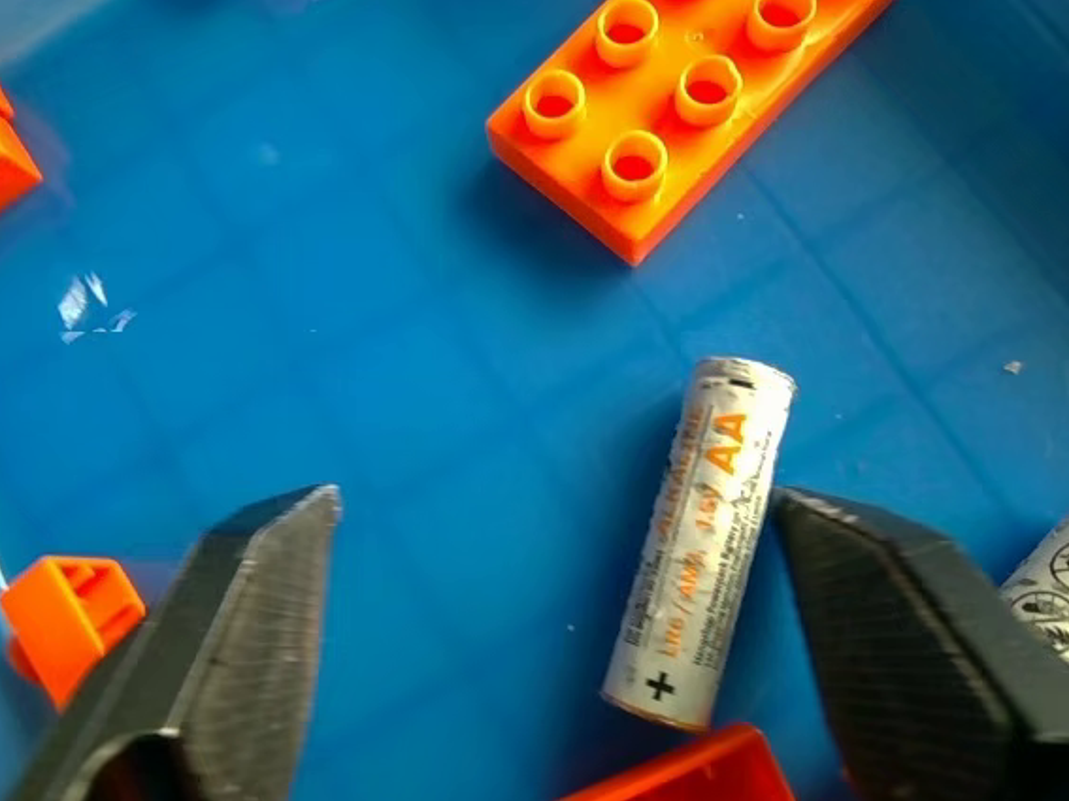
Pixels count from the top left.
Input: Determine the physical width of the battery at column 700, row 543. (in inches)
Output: Maybe 0.5 in.
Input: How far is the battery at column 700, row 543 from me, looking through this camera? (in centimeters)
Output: It's roughly 9.5 cm from the lens.
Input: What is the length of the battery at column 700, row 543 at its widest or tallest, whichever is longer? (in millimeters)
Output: around 48 mm
